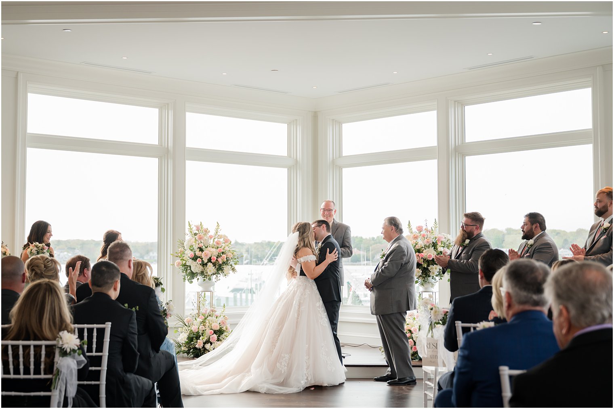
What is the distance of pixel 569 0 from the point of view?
18.2ft

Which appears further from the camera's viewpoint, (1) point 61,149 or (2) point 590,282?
(1) point 61,149

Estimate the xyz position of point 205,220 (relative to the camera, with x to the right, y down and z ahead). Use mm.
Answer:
(-1500, 238, 8898)

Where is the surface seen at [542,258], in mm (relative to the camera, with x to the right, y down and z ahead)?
(2352, 536, 6039)

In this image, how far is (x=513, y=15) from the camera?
5648 mm

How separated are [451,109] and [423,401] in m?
4.41

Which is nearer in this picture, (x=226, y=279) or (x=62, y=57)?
(x=62, y=57)

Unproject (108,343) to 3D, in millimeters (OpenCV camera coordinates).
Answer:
(-1159, 815, 3539)

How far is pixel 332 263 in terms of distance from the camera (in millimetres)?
6660

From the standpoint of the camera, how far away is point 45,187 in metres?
7.82

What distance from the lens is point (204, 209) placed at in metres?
8.91

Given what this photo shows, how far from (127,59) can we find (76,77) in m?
0.89

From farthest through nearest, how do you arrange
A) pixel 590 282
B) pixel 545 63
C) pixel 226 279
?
1. pixel 226 279
2. pixel 545 63
3. pixel 590 282

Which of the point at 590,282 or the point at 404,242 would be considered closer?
the point at 590,282

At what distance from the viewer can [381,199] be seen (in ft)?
30.3

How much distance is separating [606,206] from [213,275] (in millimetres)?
4571

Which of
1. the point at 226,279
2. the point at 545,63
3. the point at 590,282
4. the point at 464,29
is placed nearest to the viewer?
the point at 590,282

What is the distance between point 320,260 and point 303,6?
105 inches

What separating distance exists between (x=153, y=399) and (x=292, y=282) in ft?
8.54

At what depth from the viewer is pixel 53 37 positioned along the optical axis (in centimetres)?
663

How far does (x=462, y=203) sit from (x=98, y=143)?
5.03 meters

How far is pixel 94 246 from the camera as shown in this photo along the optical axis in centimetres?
818

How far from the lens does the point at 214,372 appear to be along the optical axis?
623cm
